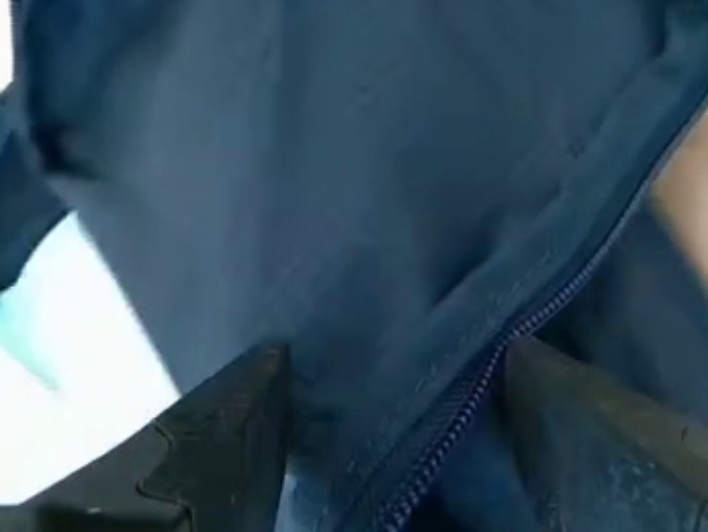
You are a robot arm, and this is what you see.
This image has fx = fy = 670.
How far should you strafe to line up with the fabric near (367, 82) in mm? left: 4
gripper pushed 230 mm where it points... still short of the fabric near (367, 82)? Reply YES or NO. NO
